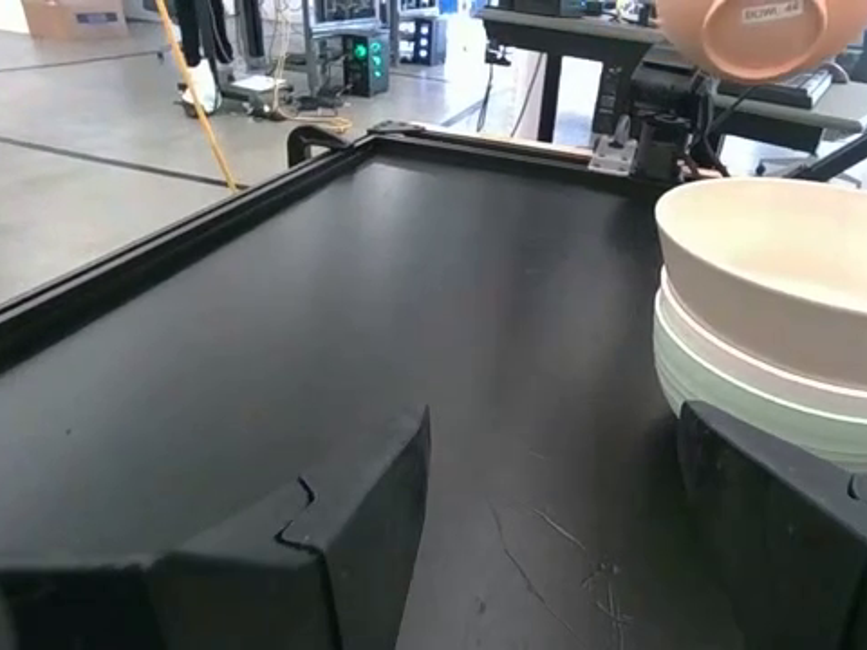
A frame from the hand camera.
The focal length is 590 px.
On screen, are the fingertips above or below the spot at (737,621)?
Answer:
above
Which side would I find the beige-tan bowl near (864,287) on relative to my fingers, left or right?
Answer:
right
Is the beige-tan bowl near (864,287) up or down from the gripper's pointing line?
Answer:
down
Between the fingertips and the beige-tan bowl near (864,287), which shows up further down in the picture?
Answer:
the fingertips
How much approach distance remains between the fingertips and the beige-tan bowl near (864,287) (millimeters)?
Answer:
219
